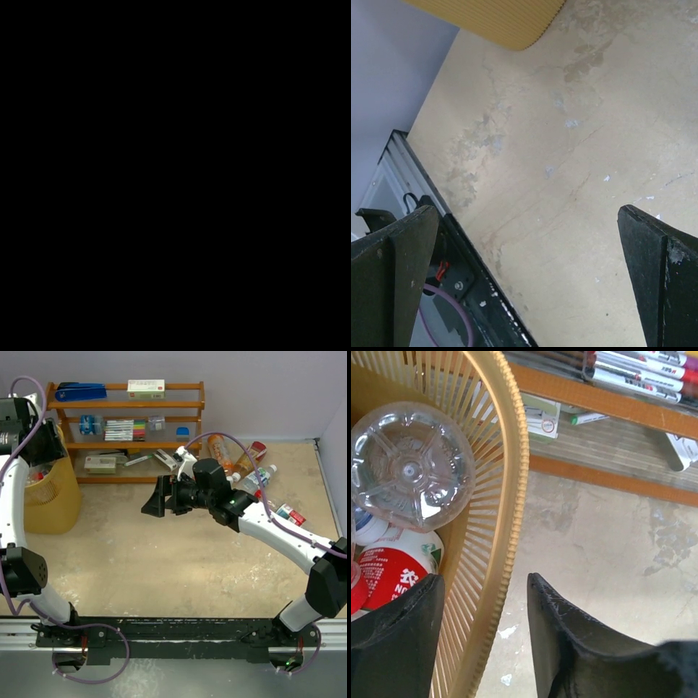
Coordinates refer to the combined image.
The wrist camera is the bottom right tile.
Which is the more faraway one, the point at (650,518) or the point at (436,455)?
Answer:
point at (650,518)
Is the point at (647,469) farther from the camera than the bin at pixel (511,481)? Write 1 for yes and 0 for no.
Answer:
1
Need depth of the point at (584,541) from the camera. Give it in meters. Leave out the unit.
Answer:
0.47
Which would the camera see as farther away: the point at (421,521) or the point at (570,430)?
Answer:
point at (570,430)
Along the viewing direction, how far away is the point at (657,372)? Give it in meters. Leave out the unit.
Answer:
0.30
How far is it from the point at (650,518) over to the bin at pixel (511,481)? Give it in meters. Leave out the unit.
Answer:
0.42
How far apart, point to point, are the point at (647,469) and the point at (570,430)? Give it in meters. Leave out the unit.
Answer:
0.14
